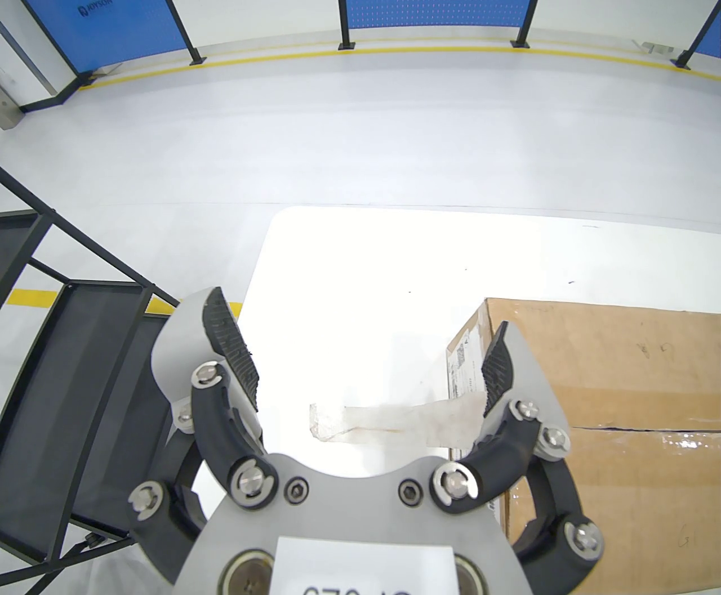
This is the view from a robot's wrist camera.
(1) Depth check: which is nearer the camera, the white label at 361,563 or the loose tape strip at 394,420?
Solution: the white label
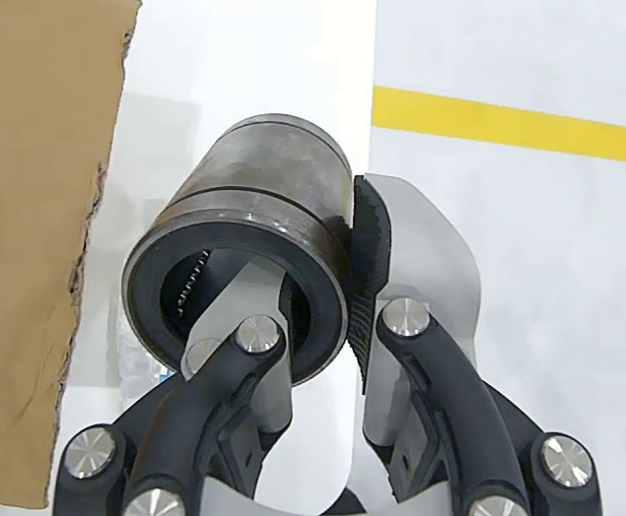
(2) Depth check: which is nearer the camera, the dark metal cylinder at 246,229 or the point at 362,92?
Solution: the dark metal cylinder at 246,229
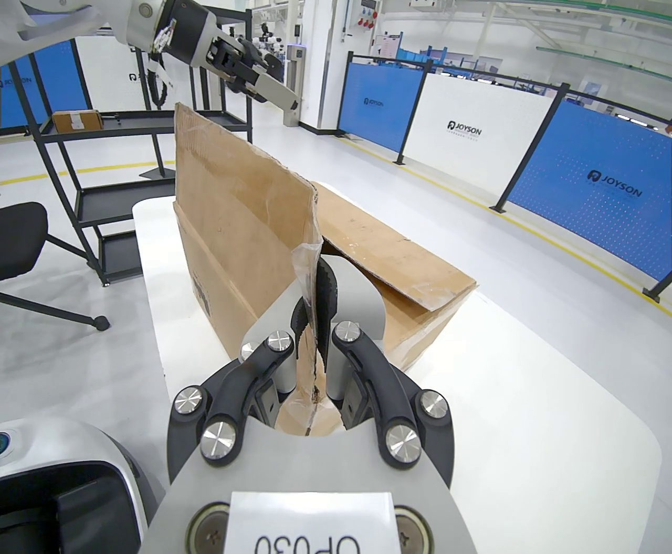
(3) Depth check: which is nearer the camera, the brown cardboard box at 382,252 or the point at 556,225?
Solution: the brown cardboard box at 382,252
